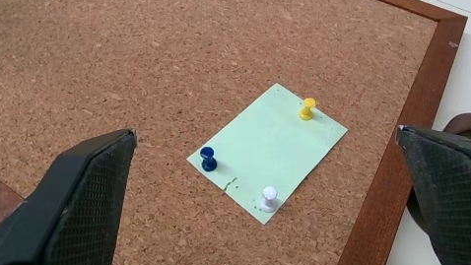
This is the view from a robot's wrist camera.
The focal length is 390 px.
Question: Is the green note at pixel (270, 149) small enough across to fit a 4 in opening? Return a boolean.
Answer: true

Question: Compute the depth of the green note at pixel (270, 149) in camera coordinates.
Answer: around 7.9 in

